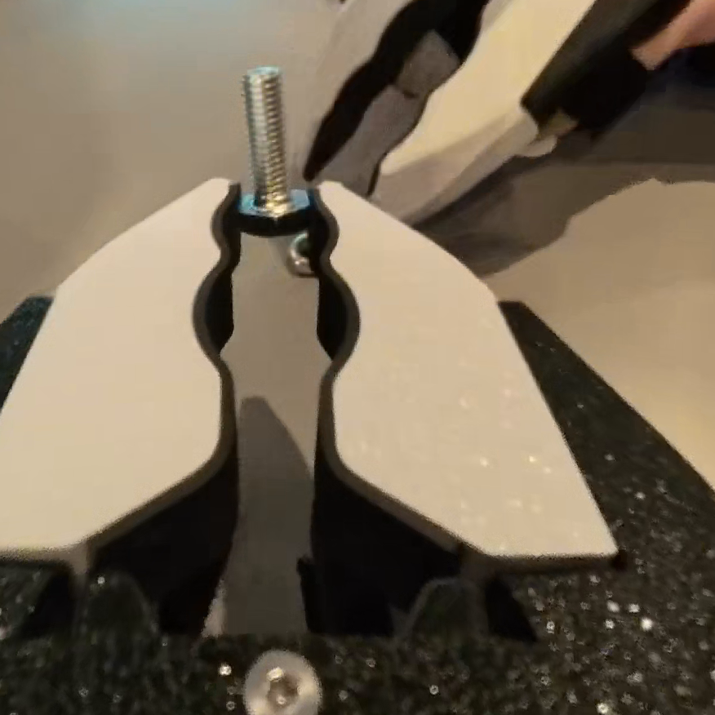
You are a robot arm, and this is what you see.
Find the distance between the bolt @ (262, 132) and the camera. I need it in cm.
Maybe 11.2 cm.

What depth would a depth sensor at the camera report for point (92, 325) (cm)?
It's about 8.7 cm away.

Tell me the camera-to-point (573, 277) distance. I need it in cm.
The depth is 21.3 cm.

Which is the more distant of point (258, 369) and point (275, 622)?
Point (258, 369), it's more distant.

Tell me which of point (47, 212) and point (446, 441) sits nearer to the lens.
Point (446, 441) is closer to the camera.

